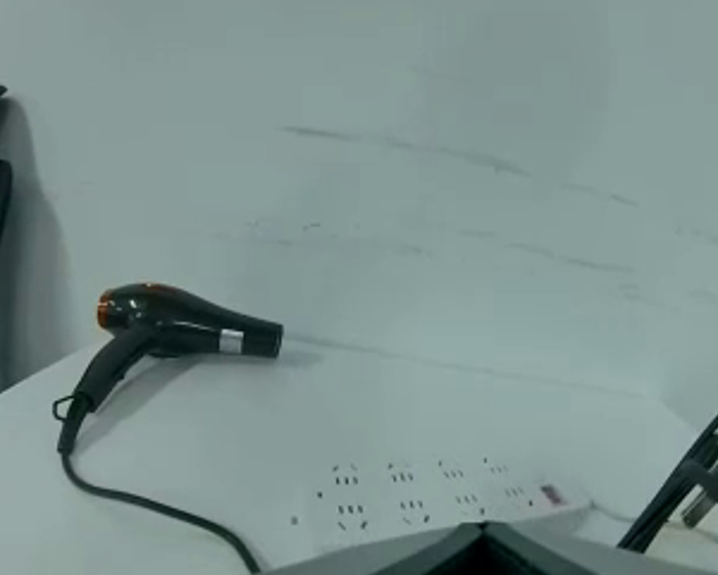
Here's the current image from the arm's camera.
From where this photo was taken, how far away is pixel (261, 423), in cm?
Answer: 36.4 cm
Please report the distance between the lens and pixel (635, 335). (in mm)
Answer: 472 mm
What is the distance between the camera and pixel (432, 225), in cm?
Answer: 52.2 cm
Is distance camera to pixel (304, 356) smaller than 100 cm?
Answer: yes
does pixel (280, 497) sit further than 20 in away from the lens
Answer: no
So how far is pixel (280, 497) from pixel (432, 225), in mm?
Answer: 400 mm
